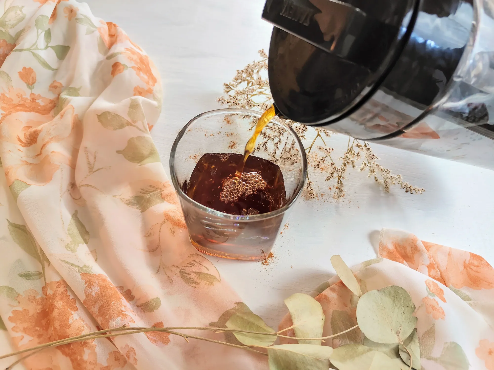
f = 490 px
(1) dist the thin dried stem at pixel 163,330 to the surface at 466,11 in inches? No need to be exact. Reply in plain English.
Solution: Estimated: 8 inches.
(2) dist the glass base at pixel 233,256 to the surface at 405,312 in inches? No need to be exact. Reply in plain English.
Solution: Estimated: 4 inches.
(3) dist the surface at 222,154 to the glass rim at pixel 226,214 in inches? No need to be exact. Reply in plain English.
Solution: Estimated: 3 inches.
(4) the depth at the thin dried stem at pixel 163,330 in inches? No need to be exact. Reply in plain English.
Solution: Approximately 10 inches.
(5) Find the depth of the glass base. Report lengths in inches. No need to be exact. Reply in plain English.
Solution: 13 inches.
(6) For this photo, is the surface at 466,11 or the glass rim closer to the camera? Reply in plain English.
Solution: The surface at 466,11 is closer to the camera.
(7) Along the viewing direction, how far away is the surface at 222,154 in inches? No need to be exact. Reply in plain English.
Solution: It's 14 inches away.
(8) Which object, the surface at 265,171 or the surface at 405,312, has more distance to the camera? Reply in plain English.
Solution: the surface at 265,171
